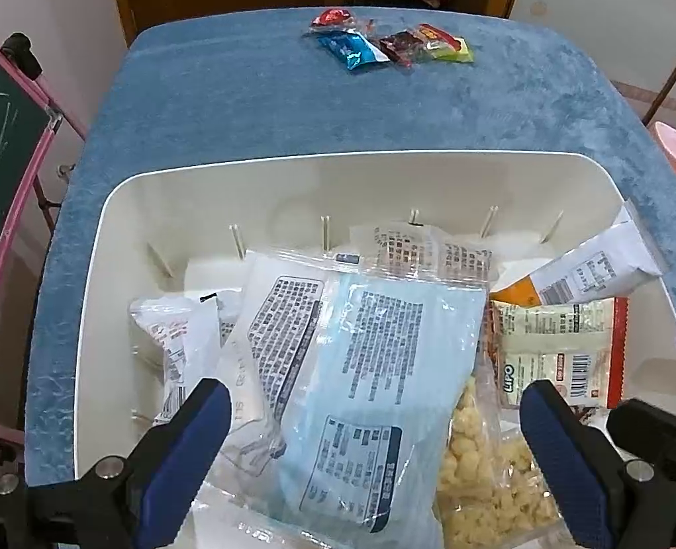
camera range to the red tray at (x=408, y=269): not in this picture
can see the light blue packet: yes
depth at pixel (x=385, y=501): 0.13 m
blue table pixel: (x=254, y=105)
